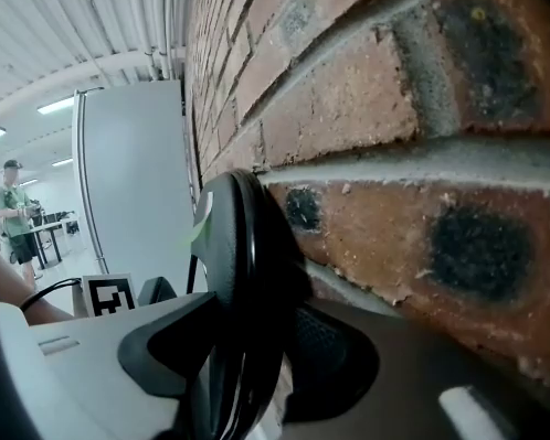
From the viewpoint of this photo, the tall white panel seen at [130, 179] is 21.8 inches away.
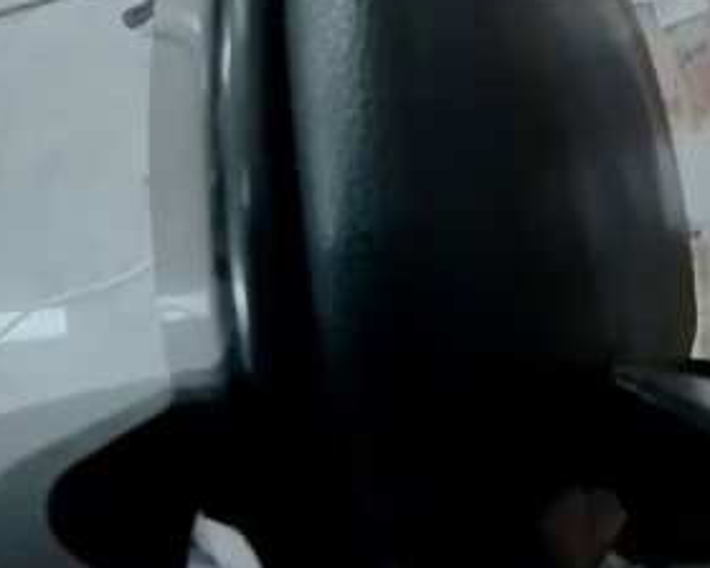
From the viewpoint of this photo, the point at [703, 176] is 16.2 inches away.
